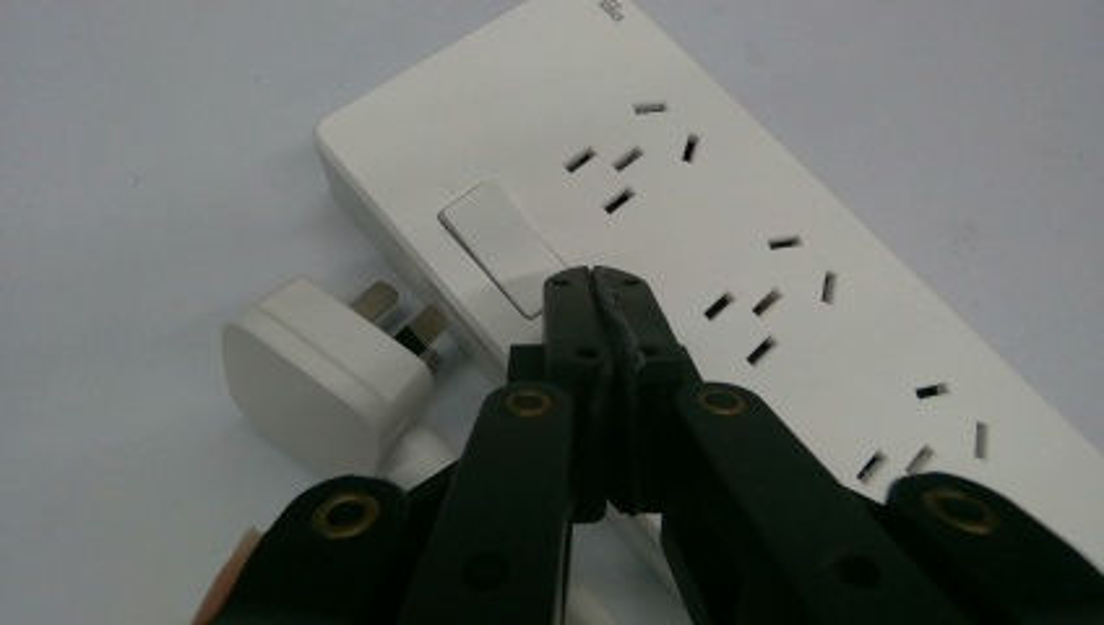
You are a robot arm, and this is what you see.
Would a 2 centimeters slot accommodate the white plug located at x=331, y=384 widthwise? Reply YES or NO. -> NO
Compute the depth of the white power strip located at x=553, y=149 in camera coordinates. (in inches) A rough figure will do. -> Approximately 5 inches.
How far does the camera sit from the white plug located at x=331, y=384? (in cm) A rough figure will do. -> 9 centimeters from the camera.
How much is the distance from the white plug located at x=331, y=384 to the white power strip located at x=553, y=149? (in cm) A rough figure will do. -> Straight line: 7 centimeters.
